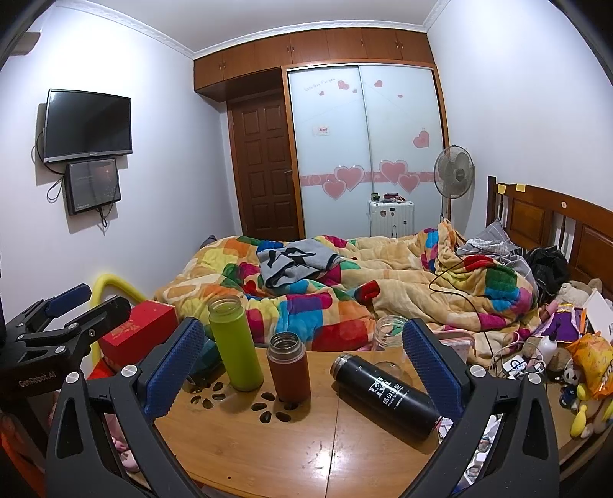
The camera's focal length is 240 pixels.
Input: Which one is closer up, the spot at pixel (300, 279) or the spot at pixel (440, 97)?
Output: the spot at pixel (300, 279)
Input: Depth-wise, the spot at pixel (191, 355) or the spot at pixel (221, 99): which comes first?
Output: the spot at pixel (191, 355)
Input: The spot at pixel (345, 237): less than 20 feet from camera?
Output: yes
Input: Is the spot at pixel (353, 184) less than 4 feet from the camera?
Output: no
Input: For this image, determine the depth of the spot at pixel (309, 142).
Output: 6.9 feet
